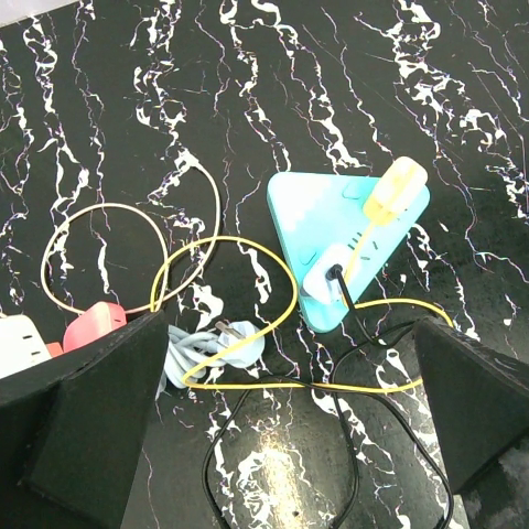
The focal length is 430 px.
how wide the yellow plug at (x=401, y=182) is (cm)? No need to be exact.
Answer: Probably around 3 centimeters.
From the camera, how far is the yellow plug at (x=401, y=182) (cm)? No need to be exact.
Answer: 31 centimeters.
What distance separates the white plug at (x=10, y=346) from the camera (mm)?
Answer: Looks like 283 millimeters.
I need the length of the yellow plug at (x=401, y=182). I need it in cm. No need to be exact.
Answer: 6 centimeters.
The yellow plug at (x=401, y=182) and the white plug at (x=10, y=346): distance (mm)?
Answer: Roughly 290 millimeters in a straight line.
